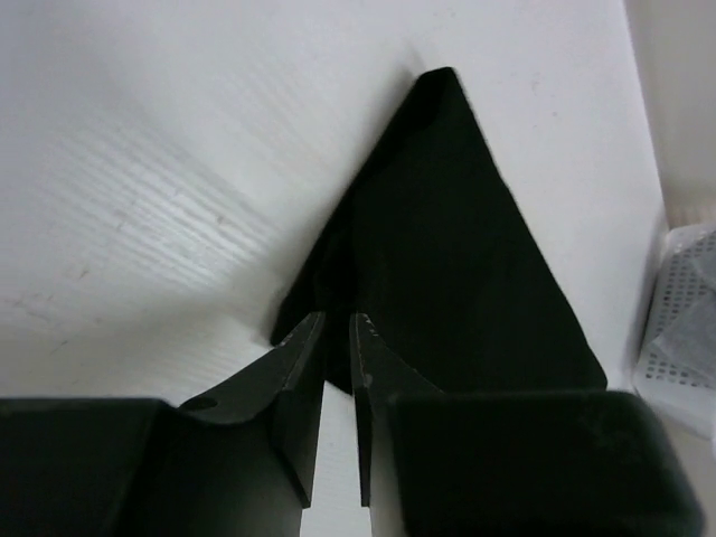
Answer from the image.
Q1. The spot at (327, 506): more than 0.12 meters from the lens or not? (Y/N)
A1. Y

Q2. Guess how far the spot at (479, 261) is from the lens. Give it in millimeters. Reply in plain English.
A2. The spot at (479, 261) appears at a camera distance of 276 millimeters.

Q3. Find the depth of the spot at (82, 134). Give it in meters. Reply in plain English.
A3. Along the camera's viewing axis, the spot at (82, 134) is 0.123 meters out.

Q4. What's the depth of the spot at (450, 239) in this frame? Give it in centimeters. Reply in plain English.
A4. The spot at (450, 239) sits 25.2 centimeters from the camera.

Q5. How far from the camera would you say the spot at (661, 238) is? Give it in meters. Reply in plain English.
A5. The camera is separated from the spot at (661, 238) by 0.685 meters.

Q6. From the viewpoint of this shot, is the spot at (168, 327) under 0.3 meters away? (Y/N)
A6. Y

